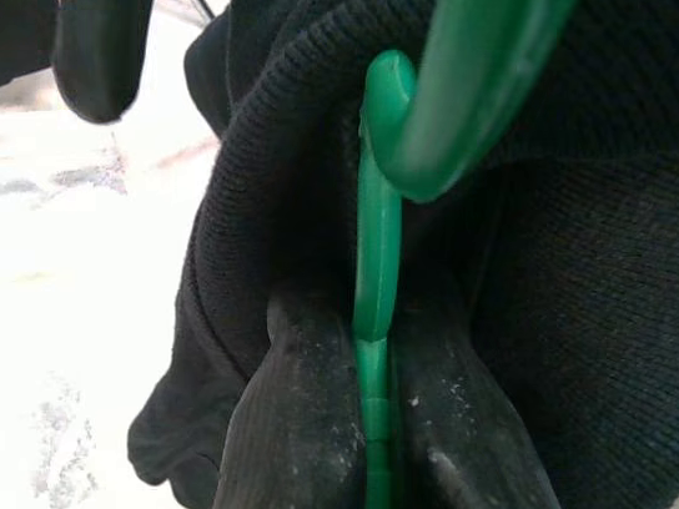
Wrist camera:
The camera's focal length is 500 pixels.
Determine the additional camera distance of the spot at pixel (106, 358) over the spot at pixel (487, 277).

Approximately 68.0 cm.

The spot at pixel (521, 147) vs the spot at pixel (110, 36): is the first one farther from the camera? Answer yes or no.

No.

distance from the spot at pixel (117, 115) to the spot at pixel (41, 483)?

Approximately 76.6 cm.

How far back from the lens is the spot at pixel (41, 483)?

Approximately 66.7 cm.

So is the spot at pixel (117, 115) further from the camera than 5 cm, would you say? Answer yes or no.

Yes.

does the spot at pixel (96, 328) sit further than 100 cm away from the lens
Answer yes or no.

No.

